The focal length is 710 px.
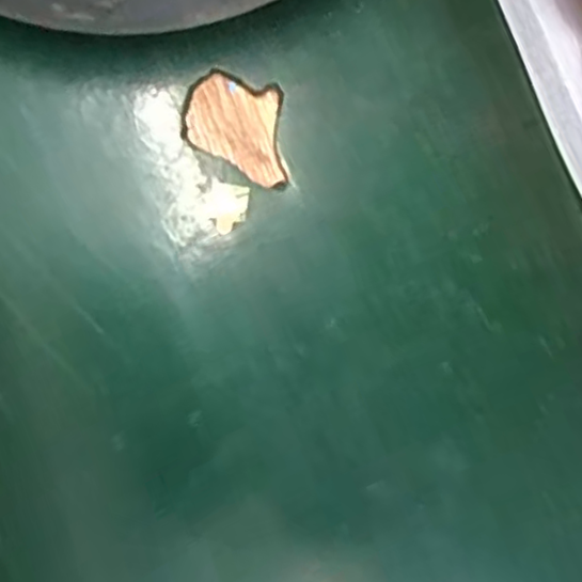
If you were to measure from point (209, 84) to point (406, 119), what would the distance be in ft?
0.11

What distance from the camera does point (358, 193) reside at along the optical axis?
11.9cm

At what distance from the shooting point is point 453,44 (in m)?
0.12

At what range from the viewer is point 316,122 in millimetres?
120

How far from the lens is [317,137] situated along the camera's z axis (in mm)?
120

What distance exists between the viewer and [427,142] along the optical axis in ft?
0.39

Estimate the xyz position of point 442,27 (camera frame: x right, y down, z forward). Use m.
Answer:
(0.027, -0.047, 0.125)

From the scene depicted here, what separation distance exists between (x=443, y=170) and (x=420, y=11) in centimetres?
3.1

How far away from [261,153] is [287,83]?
0.01 metres

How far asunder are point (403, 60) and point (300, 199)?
0.103 feet

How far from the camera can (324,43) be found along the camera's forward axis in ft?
0.40

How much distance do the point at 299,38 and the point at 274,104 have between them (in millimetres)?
13

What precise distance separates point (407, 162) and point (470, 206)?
0.041ft

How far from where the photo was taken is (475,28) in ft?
0.41

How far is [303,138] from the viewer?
0.393ft

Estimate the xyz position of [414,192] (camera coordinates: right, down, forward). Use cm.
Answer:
(2.0, -1.7, 11.9)

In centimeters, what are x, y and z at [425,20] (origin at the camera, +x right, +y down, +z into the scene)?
(2.4, -4.8, 12.5)

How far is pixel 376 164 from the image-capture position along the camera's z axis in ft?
0.39
